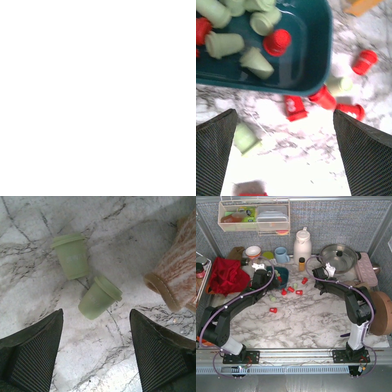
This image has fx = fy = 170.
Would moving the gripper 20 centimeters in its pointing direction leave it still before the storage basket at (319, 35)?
No
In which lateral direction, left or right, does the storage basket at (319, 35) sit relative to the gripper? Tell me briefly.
Easy: right.
